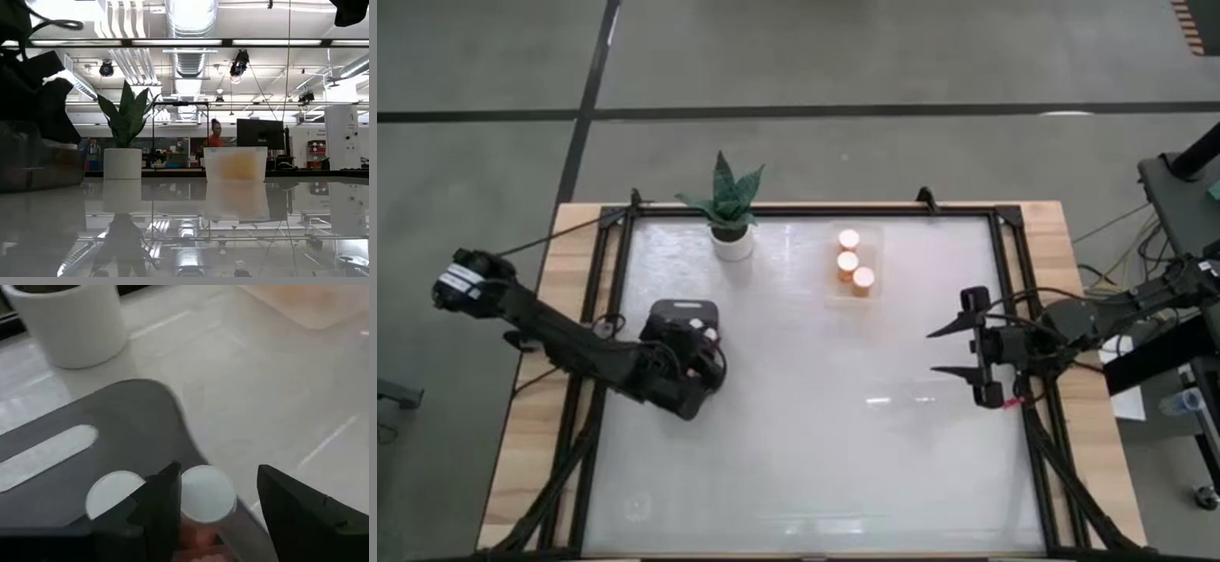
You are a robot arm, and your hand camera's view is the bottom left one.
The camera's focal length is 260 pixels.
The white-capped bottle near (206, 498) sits 0.012 m from the gripper's fingertips.
